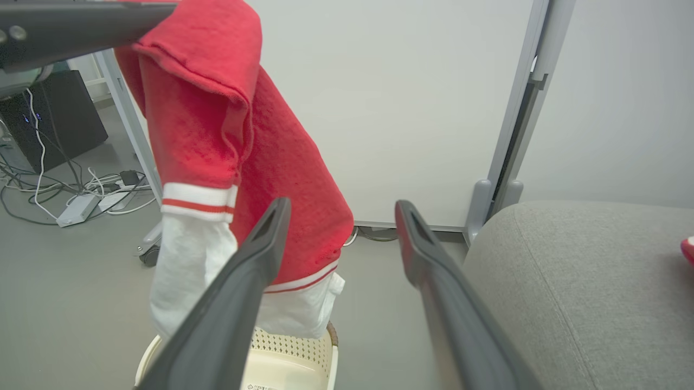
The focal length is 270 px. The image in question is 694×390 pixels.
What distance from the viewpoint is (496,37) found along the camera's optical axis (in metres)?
0.517

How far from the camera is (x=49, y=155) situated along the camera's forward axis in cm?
134.5

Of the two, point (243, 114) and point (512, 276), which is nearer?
point (243, 114)

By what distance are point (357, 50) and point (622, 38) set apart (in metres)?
0.531

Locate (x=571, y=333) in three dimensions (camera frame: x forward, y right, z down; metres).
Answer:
(0.245, 0.222, 0.137)

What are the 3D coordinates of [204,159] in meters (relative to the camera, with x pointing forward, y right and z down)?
(0.121, -0.064, -0.016)

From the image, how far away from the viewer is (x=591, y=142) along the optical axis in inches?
23.54

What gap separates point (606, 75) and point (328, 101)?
23.67 inches

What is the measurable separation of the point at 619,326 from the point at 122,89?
1.050m

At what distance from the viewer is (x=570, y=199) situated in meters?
0.682

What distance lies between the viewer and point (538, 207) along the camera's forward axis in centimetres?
41.3

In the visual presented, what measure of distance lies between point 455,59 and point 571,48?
22.9cm

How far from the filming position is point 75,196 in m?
1.106

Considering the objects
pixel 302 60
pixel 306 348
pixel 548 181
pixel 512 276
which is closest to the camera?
pixel 512 276

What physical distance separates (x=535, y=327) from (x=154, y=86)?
1.270ft

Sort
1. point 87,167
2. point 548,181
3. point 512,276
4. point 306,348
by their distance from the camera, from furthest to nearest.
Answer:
point 87,167 → point 548,181 → point 306,348 → point 512,276

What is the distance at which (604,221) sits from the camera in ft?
1.152

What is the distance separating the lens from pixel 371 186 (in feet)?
2.451

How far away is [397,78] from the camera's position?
587 millimetres

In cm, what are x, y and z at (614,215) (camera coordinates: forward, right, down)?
(36.3, 39.3, 3.2)

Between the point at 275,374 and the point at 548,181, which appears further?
the point at 548,181

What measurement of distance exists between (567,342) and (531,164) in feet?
1.731
